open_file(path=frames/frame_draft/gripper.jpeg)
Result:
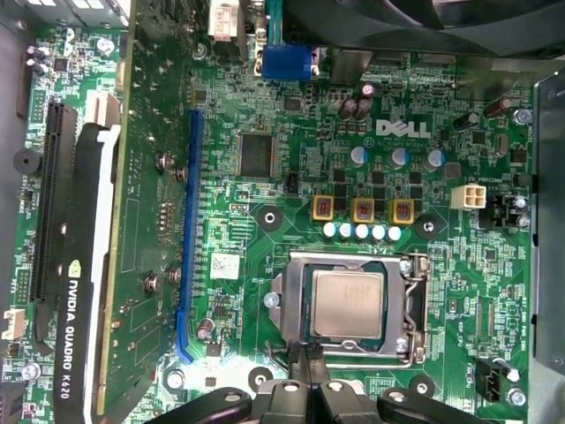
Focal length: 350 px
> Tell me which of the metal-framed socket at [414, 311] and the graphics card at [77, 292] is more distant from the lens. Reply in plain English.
The metal-framed socket, by depth.
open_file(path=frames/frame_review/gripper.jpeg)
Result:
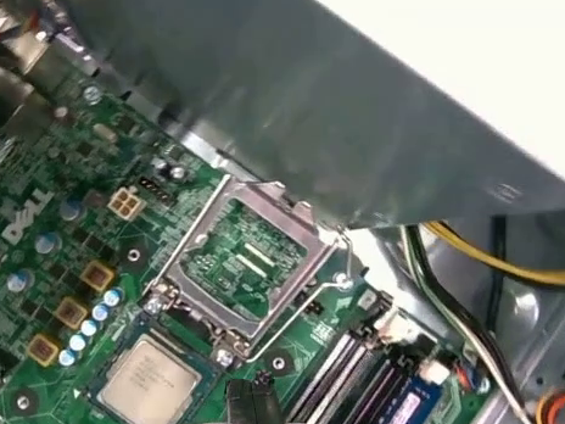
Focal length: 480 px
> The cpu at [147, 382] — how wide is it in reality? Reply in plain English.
roughly 3.4 centimeters
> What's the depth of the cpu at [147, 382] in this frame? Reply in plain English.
Estimated at 19.4 centimeters.
